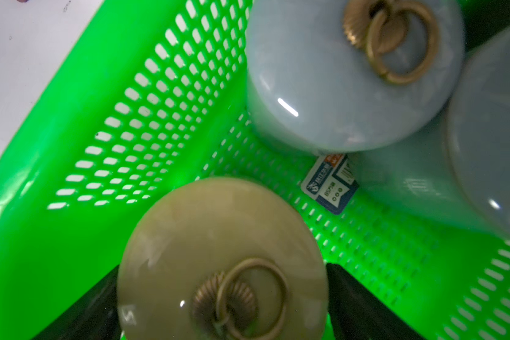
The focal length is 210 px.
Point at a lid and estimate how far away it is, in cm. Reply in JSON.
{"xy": [322, 91], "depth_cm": 7.3}
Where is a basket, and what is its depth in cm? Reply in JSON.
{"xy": [136, 124], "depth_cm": 10.4}
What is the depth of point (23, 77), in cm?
18.7
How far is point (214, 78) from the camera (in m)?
0.138
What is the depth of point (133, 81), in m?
0.087
